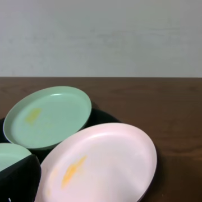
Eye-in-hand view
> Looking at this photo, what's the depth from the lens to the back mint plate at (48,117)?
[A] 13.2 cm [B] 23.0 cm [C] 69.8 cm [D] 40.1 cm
D
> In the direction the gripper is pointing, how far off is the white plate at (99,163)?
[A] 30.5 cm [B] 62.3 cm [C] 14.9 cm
C
